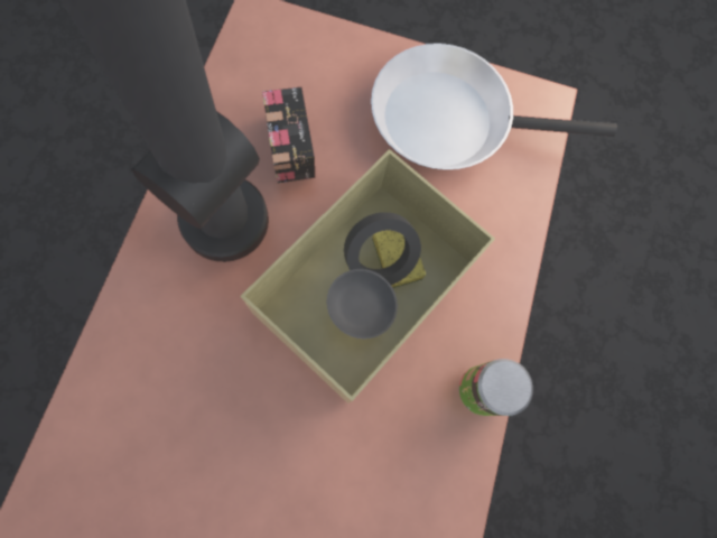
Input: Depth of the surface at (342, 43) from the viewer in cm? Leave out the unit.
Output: 94.3
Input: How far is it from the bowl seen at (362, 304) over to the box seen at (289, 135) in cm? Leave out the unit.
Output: 28.8
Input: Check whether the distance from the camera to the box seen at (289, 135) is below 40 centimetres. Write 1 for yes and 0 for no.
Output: 0
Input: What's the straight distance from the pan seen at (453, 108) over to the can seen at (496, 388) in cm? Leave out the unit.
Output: 50.0
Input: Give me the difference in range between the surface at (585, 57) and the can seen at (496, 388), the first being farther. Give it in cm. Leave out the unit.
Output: 104.1
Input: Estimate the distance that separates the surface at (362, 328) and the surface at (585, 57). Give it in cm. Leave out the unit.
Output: 147.1
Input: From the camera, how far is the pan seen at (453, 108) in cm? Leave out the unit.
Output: 91.6
